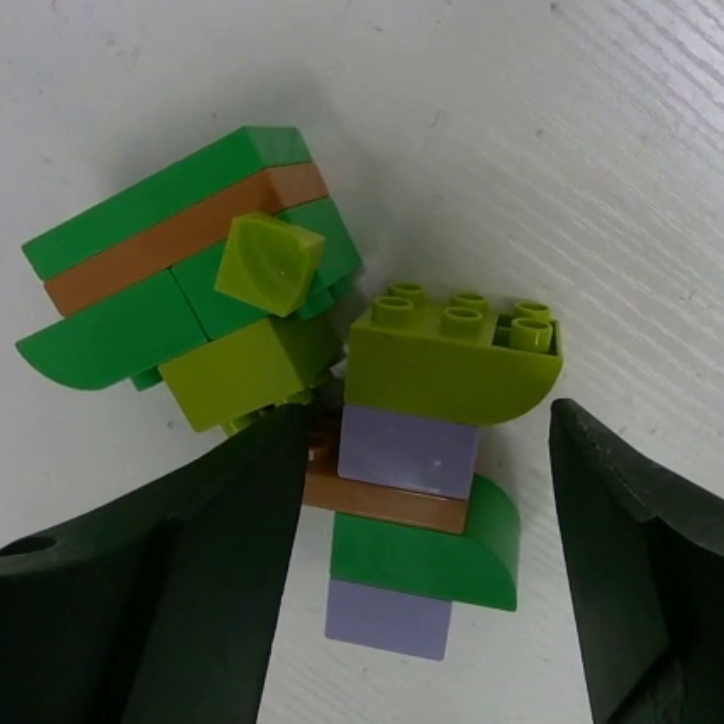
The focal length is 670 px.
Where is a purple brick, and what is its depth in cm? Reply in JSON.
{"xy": [389, 450], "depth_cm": 15.7}
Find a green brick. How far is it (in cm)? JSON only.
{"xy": [250, 150], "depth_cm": 14.2}
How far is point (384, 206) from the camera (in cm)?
17.1
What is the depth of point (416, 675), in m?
0.21
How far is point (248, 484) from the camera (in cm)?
10.7
